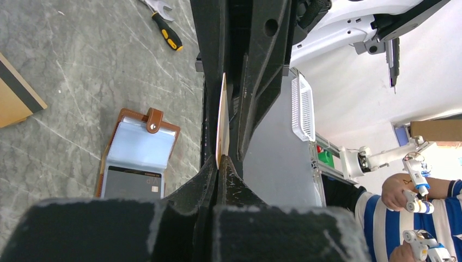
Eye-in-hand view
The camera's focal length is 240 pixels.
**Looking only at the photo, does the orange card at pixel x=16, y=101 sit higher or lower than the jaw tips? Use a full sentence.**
The orange card at pixel x=16, y=101 is higher in the photo.

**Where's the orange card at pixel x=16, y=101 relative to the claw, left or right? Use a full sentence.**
Measured against the claw, the orange card at pixel x=16, y=101 lies left.

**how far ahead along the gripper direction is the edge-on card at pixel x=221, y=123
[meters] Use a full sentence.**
In the gripper's forward direction, the gap from the tips to the edge-on card at pixel x=221, y=123 measures 0.012 m.

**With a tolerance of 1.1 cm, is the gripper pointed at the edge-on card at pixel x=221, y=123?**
no

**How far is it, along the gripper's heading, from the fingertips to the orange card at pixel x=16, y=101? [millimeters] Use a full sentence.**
In the pointing direction, the distance still to close between the jaws and the orange card at pixel x=16, y=101 is 120 mm.

